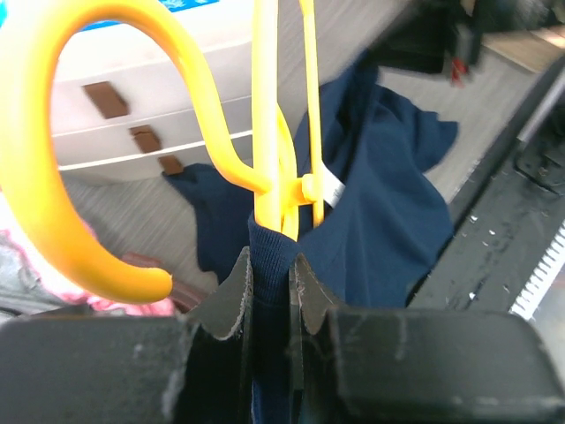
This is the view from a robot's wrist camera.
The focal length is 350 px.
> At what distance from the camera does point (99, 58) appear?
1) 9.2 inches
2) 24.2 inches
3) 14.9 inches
1
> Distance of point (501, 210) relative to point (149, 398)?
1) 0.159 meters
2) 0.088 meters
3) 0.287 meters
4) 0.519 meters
4
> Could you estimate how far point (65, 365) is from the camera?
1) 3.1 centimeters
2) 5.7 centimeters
1
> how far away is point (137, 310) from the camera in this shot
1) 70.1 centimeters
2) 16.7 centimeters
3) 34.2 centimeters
3
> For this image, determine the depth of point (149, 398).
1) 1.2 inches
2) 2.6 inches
1
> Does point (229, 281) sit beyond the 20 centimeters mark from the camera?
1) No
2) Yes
1
